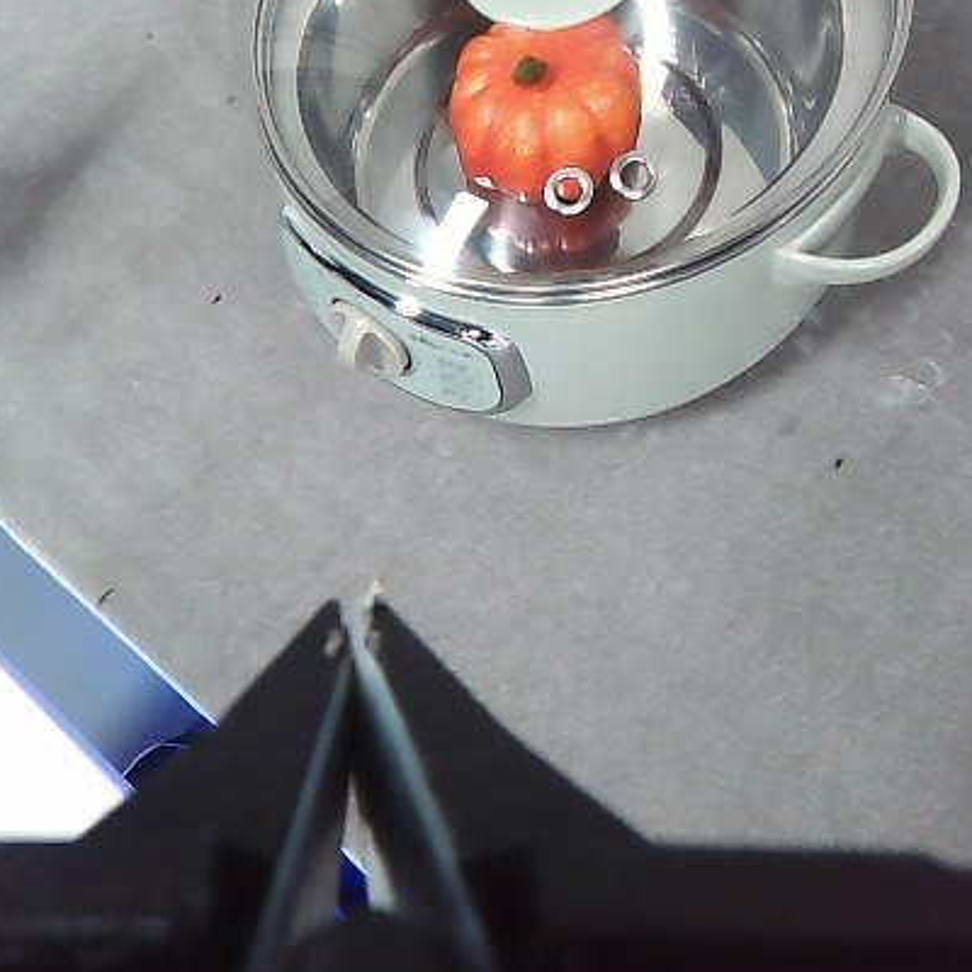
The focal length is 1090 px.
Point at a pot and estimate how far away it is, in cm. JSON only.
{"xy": [603, 358], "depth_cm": 40.7}
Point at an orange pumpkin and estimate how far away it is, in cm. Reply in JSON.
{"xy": [543, 108], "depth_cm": 43.5}
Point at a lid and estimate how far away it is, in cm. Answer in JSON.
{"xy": [579, 57], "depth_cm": 43.5}
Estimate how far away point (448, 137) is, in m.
0.519
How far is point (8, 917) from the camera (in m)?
0.053
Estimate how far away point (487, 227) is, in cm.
47.8
